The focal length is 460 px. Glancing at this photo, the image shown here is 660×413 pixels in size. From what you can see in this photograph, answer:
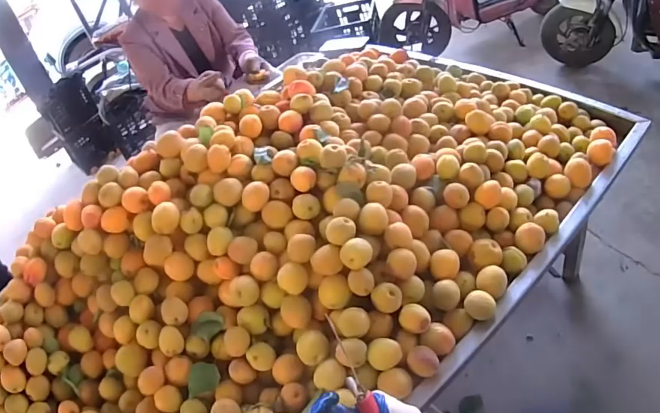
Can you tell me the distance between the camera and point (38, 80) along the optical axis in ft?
8.288

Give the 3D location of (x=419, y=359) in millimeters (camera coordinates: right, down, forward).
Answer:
(116, 196, 563)

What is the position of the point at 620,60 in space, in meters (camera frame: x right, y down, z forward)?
(1.353, -0.737, 1.780)

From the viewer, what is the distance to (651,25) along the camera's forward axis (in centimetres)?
138.6

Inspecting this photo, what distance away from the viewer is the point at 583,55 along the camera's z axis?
5.839 feet

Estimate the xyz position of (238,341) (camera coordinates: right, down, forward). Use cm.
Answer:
(-12.9, 18.5, 61.1)

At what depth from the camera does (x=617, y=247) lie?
1129mm

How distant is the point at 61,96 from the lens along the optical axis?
2.514 metres

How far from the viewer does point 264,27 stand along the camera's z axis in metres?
2.560

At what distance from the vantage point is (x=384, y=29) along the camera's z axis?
2163 millimetres

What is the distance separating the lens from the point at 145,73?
4.531 ft

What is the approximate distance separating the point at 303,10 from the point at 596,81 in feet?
5.503

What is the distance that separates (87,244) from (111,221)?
0.193 feet

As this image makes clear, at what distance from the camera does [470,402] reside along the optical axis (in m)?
0.945
